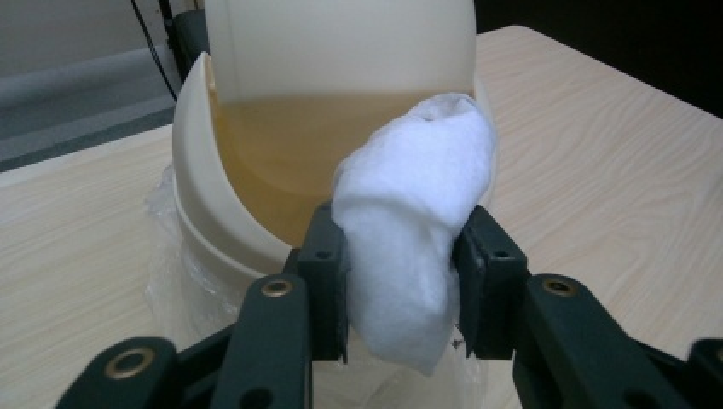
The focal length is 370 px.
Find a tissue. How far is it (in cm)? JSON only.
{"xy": [410, 222], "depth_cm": 8.5}
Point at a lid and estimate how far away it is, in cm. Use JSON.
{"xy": [341, 43], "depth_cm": 11.3}
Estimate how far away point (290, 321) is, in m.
0.06
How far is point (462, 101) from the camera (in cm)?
10.1
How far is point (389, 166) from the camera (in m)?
0.09
